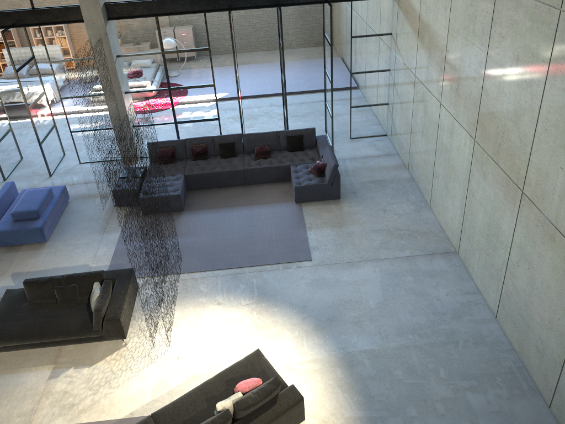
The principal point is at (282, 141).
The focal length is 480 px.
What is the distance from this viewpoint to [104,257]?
8935mm

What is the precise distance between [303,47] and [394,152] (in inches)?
349

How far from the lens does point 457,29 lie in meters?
7.63

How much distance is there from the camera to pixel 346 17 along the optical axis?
16.2 metres

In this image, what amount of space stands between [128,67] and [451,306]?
828 cm

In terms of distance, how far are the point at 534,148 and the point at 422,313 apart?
3115 mm

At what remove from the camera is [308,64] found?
17.3 m

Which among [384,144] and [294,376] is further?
[384,144]

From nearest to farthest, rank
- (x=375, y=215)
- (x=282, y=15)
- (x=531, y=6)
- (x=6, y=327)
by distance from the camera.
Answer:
(x=531, y=6) < (x=6, y=327) < (x=375, y=215) < (x=282, y=15)

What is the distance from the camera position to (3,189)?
10090 millimetres

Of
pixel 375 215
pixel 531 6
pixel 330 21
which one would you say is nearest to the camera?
pixel 531 6

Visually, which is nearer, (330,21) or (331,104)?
(330,21)

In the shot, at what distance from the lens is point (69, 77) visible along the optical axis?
11077 millimetres

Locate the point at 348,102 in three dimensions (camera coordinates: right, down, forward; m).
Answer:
(1.96, -1.14, 14.39)

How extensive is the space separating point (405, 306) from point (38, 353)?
18.2 feet

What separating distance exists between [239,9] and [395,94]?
4074 millimetres

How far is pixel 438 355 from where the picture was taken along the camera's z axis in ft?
22.0

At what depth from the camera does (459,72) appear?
7.69 metres

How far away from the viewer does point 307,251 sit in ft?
28.7

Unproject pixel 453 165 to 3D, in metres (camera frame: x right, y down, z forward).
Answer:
(2.92, 0.41, 8.28)

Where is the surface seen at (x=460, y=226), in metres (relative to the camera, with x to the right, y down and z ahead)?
(3.02, 1.44, 8.21)

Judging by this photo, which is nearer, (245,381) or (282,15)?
(245,381)

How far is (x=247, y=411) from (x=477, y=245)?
430 cm
